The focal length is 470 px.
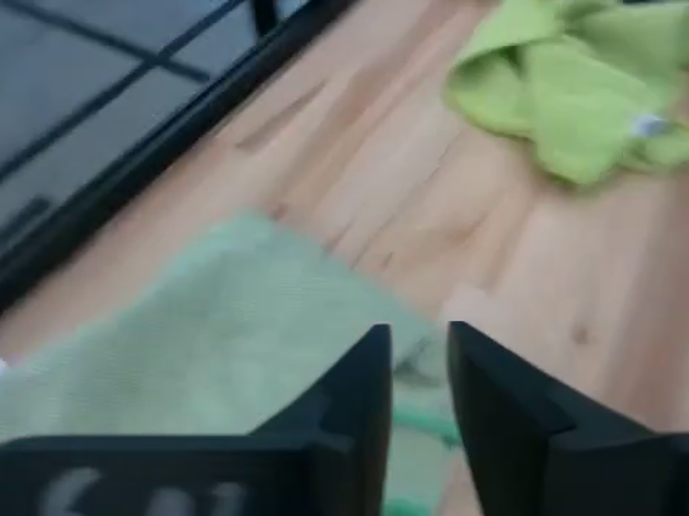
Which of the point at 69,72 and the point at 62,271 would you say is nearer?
the point at 62,271

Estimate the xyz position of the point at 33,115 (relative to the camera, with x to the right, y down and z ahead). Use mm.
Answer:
(-1152, -530, 1795)

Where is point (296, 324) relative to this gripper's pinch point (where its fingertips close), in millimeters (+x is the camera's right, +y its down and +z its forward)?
(-44, 18, 160)

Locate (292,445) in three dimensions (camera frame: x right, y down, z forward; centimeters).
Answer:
(-0.4, 1.4, 3.5)

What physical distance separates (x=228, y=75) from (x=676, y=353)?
37.0cm

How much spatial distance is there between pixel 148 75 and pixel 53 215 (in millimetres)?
1846

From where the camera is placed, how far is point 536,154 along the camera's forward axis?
0.310 metres

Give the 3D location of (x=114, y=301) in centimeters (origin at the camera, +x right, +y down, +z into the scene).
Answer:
(-13.9, 2.7, 28.9)

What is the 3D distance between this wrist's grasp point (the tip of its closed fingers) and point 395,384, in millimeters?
142

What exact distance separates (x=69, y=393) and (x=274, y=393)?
11.2 centimetres

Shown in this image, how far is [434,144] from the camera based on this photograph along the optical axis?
1.124ft

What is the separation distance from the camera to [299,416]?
6.3 centimetres

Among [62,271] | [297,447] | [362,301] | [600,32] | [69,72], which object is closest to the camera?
[297,447]

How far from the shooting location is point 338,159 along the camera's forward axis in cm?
34.1

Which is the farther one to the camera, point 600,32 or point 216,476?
point 600,32

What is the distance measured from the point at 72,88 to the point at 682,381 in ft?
7.147

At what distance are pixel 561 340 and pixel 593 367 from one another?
0.068 ft

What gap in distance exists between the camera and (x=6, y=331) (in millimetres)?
283

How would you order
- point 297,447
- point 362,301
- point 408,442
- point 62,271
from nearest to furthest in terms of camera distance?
point 297,447 < point 408,442 < point 362,301 < point 62,271

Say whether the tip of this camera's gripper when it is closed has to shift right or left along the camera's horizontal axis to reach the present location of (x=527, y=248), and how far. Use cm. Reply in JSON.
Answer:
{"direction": "right", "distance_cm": 9.7}

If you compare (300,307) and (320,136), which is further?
(320,136)

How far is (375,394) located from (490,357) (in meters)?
0.025

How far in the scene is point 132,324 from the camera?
0.278 meters

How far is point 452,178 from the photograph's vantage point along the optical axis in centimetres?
32.2

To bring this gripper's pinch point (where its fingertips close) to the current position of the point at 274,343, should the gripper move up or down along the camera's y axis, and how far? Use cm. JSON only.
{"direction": "down", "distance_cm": 2.8}

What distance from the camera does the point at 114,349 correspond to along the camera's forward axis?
270 mm

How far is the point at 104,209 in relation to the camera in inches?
12.70
